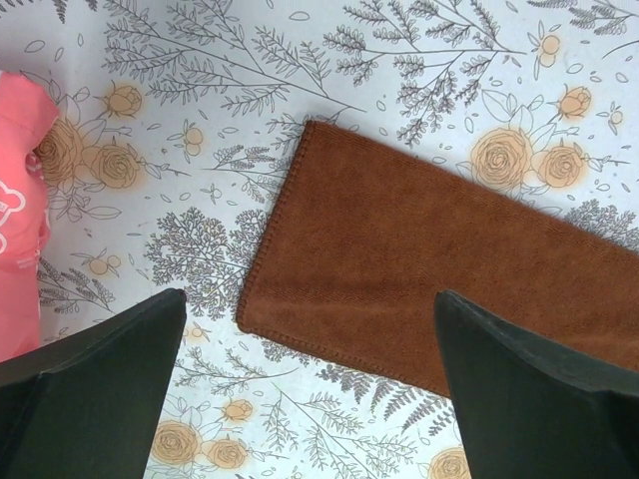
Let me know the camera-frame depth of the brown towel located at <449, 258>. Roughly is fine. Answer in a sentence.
Along the camera's viewing axis, the brown towel located at <449, 258> is 28 centimetres out.
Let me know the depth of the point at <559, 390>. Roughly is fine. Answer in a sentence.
Along the camera's viewing axis, the point at <559, 390> is 7 centimetres out.
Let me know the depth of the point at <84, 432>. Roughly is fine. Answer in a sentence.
Along the camera's viewing axis, the point at <84, 432> is 8 centimetres out.
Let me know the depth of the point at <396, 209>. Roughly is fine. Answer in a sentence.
Along the camera's viewing axis, the point at <396, 209> is 27 centimetres out.
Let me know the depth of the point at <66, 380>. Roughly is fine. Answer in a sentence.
Along the camera's viewing axis, the point at <66, 380> is 8 centimetres out.
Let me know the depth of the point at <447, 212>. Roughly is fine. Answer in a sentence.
Along the camera's viewing axis, the point at <447, 212> is 27 centimetres out.
